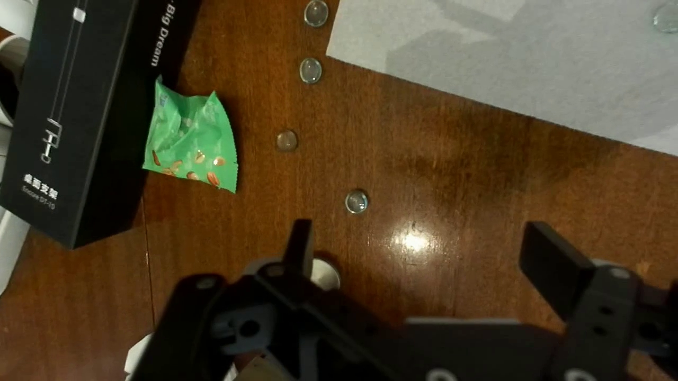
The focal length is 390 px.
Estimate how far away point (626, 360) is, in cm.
7.6
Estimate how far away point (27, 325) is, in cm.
47.1
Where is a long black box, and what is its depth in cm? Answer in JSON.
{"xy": [74, 133], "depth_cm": 30.6}
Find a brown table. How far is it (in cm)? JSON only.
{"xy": [228, 233], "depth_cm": 36.1}
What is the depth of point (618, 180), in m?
0.264
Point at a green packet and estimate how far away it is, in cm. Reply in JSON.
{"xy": [193, 137], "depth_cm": 32.5}
